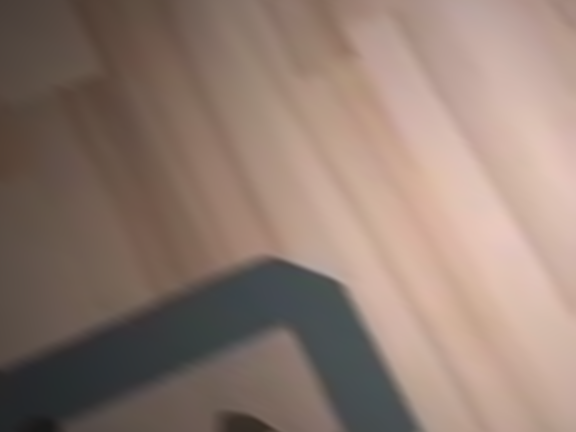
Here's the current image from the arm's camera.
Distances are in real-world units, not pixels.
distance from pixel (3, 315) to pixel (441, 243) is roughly 16.7 centimeters
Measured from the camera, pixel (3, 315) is 27.8 centimeters away.
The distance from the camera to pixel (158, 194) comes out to 31.2 centimeters.
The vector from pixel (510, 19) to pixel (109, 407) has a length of 23.2 centimeters.
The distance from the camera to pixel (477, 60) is 37.4 centimeters.
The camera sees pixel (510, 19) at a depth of 38.6 centimeters.
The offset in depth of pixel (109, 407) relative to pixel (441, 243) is -6.1 centimeters.
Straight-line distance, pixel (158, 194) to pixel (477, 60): 14.5 centimeters.
